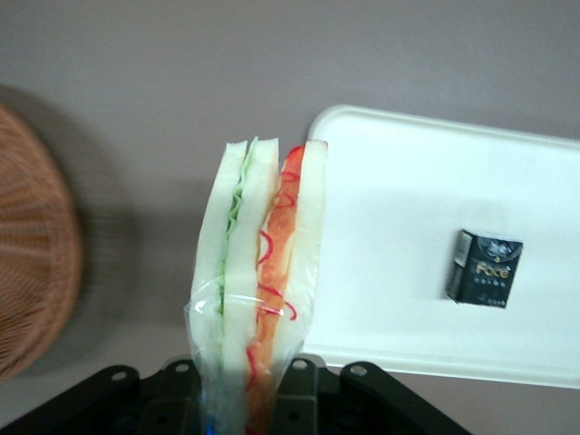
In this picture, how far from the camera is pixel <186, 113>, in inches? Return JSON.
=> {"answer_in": 13.3}
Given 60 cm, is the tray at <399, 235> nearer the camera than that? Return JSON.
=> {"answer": true}
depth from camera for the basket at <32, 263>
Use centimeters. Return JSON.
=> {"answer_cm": 34.0}
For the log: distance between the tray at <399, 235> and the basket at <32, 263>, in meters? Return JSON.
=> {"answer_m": 0.367}
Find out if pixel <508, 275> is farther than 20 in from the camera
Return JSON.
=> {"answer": false}
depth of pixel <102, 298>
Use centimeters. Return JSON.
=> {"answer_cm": 36.4}
